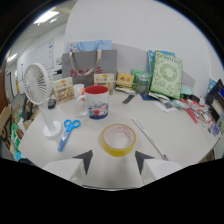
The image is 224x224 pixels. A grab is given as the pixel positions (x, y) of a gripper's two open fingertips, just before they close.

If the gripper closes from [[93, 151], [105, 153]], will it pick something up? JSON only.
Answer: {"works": false, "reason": "finger_hits_object"}

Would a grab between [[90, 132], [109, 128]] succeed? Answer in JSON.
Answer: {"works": false, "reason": "finger_hits_object"}

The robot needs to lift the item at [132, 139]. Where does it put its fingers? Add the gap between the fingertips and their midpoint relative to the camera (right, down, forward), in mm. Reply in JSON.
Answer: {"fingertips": [[98, 137], [108, 139]], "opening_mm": 29, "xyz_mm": [-23, 70, 224]}

